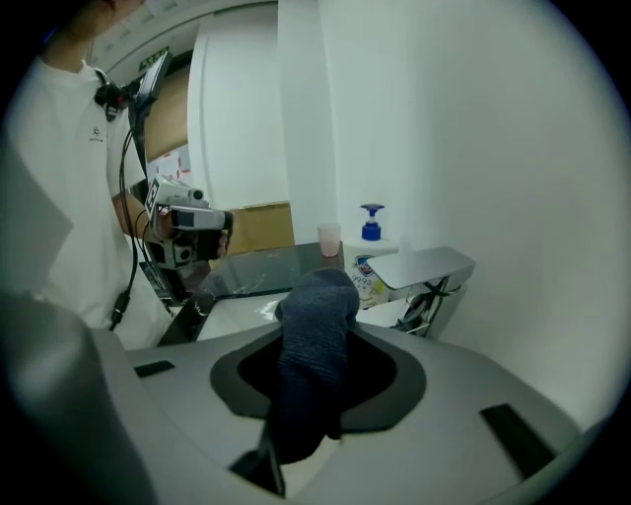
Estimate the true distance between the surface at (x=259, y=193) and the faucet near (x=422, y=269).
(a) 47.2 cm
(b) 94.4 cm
(b) 94.4 cm

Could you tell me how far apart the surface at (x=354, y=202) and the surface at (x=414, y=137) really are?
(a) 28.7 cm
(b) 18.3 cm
(a) 28.7 cm

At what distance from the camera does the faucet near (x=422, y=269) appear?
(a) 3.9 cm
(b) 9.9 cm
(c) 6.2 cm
(b) 9.9 cm

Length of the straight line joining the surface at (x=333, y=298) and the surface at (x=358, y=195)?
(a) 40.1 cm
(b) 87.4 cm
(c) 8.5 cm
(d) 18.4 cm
(a) 40.1 cm

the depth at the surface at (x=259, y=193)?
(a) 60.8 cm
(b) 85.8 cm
(b) 85.8 cm

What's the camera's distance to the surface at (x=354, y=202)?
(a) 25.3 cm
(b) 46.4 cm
(b) 46.4 cm

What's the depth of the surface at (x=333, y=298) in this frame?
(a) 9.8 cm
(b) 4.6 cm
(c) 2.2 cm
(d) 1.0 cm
(a) 9.8 cm

